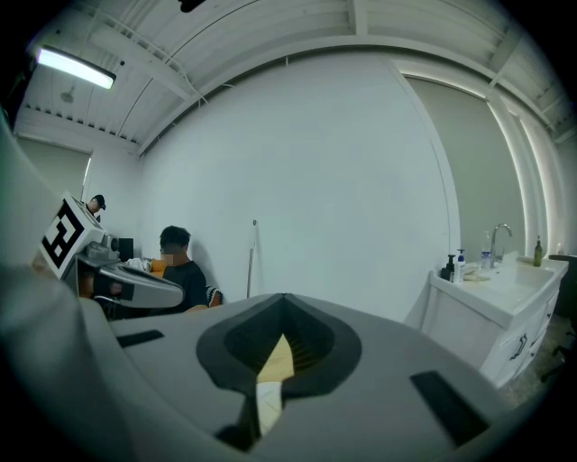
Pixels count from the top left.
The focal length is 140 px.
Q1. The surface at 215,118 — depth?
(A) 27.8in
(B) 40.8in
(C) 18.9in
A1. B

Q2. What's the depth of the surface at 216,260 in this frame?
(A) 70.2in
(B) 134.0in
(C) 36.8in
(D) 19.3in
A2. C

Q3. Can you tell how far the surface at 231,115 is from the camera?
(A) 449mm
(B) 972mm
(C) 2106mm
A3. B

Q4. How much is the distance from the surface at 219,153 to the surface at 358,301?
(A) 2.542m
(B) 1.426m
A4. B

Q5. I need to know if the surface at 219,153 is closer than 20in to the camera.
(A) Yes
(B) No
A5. B

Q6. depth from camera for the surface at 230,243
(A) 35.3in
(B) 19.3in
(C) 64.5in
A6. A

